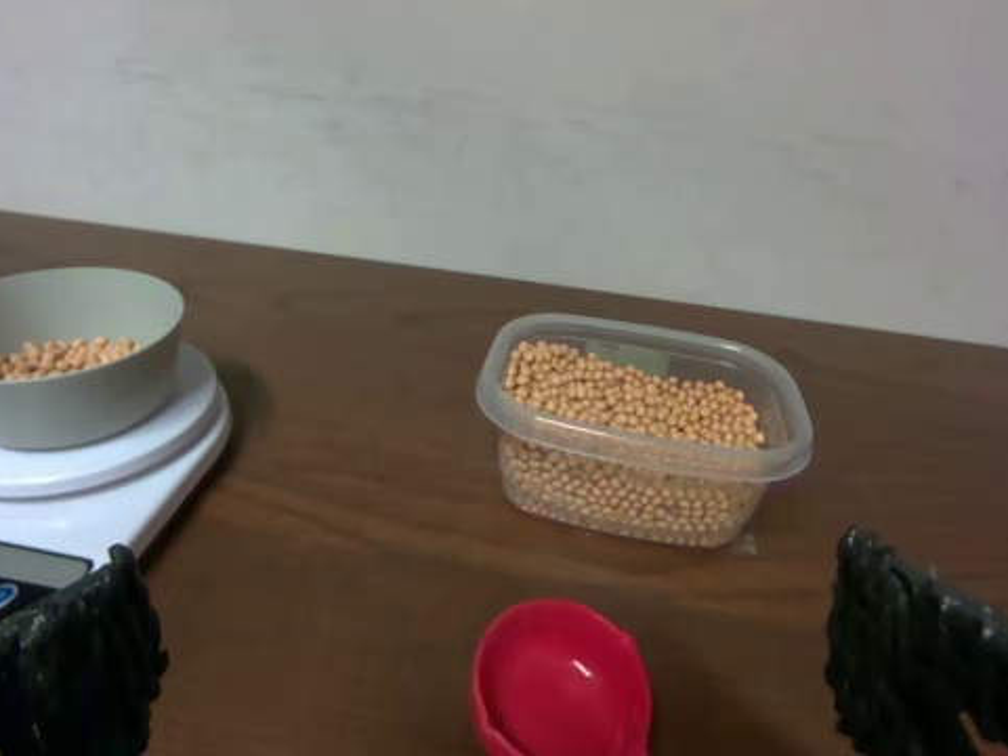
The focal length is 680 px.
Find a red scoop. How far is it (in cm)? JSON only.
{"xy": [561, 700], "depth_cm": 26.3}
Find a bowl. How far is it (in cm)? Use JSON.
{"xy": [68, 303], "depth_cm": 37.5}
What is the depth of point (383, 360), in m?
0.482
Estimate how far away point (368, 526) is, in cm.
34.2
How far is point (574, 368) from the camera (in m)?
0.380
